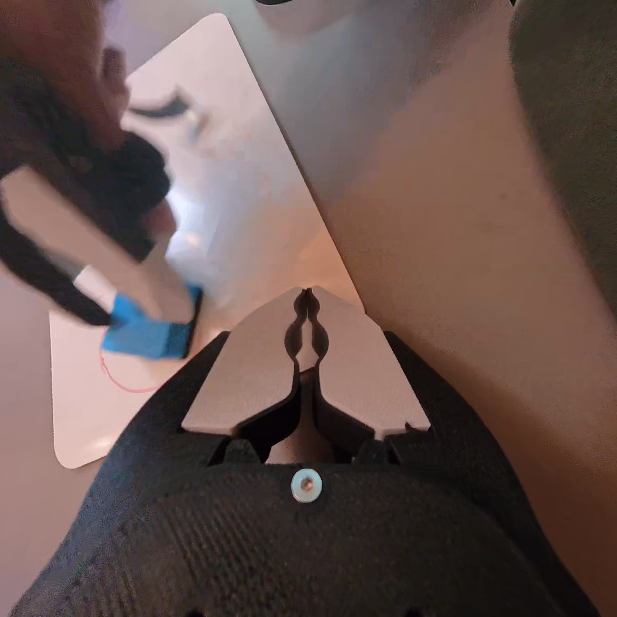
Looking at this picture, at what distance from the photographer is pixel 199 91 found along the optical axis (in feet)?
0.714

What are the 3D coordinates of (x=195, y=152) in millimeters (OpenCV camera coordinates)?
(-89, -123, 203)

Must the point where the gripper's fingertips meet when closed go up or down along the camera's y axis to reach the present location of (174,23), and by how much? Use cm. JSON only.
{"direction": "up", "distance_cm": 26.6}

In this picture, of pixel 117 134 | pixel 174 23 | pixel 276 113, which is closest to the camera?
pixel 117 134

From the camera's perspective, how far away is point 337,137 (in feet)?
0.552

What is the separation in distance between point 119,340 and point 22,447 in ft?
0.447

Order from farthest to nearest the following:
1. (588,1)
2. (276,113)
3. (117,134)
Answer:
(276,113) → (588,1) → (117,134)

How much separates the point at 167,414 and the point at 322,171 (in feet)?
0.522

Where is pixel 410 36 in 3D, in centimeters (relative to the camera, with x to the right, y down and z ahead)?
(6.6, -17.7, 16.8)

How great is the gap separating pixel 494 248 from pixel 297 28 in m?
0.224

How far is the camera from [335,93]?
0.176m

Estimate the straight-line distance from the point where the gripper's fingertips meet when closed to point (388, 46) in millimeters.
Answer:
175

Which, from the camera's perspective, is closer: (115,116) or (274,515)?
(274,515)

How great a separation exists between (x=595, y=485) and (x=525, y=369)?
0.046 m

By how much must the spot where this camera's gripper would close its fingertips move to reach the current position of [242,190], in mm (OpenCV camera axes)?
(-46, -74, 37)

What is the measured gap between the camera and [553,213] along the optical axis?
4.86 inches

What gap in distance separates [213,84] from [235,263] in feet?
0.541

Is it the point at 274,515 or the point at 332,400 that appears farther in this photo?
the point at 332,400

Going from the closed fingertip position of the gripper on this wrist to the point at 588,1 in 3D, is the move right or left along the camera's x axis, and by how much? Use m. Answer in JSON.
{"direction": "right", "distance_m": 0.130}

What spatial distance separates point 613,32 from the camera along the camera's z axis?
0.361 feet

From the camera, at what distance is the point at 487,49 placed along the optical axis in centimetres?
15.0

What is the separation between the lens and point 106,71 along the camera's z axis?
0.381ft

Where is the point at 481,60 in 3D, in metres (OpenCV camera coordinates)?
(0.100, -0.144, 0.150)

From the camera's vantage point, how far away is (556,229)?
0.399 ft

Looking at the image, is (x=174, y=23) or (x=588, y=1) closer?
(x=588, y=1)

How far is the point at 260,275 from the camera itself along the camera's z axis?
16.2 cm

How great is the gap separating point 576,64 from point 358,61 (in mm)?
120
